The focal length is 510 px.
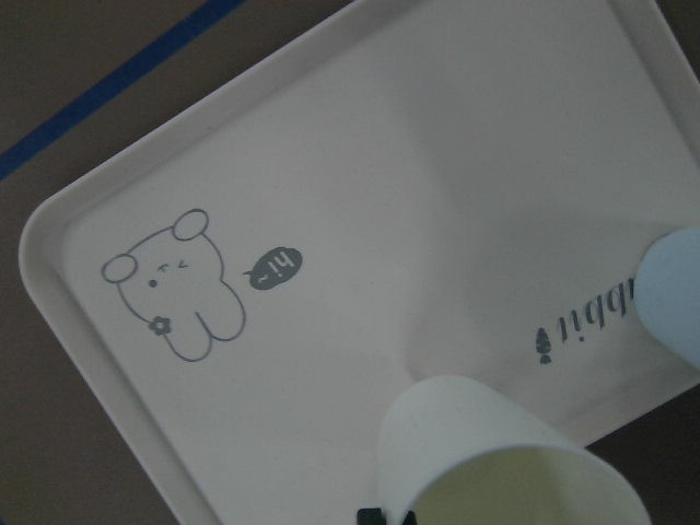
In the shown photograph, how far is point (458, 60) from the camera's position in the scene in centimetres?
23.2

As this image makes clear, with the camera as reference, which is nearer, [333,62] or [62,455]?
[333,62]

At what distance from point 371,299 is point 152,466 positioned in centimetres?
13.4

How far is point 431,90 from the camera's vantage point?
234mm

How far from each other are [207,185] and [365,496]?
0.559 ft

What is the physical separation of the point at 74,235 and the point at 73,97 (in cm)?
6.6

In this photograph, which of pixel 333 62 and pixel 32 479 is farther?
pixel 32 479

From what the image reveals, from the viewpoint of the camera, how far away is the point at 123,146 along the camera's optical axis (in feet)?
0.80

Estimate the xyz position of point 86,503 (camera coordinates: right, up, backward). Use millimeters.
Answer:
(-135, -122, -259)

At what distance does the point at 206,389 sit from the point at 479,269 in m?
0.14

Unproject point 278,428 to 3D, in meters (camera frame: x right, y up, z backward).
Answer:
(-0.035, -0.080, -0.250)

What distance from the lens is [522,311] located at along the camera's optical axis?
0.24 metres

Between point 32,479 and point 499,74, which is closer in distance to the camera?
point 499,74

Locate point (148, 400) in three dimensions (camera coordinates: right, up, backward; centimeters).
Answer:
(-10.0, -6.7, -25.2)

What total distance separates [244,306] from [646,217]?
19.4cm

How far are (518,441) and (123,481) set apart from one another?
7.91 inches

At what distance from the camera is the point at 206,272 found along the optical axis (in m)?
0.24

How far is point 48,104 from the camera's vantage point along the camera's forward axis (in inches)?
9.52

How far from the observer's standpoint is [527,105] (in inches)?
9.18

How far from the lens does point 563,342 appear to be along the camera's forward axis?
242 mm

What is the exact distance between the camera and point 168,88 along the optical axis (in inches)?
9.42
